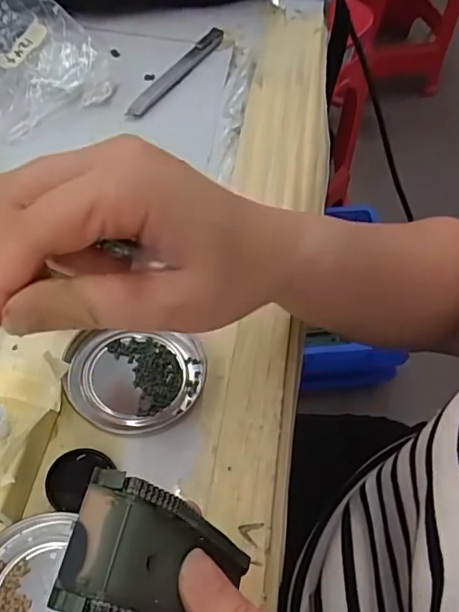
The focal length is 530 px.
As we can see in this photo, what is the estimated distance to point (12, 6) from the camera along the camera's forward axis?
0.451 metres

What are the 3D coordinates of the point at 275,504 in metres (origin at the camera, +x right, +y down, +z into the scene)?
(0.023, 0.104, 0.264)

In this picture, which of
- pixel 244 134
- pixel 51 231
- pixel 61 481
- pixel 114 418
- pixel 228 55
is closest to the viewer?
pixel 51 231

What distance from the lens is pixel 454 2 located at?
188.2 cm

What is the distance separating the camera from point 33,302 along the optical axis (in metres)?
0.183

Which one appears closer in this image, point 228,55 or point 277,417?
point 277,417

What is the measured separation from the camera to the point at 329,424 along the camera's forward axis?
1.728 feet

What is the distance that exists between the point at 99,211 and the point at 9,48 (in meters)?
0.324

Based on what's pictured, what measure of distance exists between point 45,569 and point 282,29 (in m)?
0.494

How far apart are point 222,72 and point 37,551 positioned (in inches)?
15.85

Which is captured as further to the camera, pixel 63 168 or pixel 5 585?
pixel 5 585

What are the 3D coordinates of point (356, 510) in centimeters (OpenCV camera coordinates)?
(8.3, 13.9, 34.6)

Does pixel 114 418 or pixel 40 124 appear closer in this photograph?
pixel 114 418

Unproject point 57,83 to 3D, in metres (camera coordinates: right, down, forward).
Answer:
(-0.132, -0.162, 0.424)

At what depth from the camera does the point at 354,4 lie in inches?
48.68

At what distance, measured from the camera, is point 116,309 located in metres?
0.195

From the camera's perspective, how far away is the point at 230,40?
1.663 feet

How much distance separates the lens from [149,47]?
1.635 ft

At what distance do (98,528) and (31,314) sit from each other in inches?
3.09

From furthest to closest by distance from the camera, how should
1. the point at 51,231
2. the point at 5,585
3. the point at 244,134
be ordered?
1. the point at 244,134
2. the point at 5,585
3. the point at 51,231

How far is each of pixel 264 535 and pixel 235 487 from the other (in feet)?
0.093

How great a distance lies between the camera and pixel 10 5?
0.452m

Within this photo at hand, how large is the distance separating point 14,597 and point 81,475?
2.54 inches
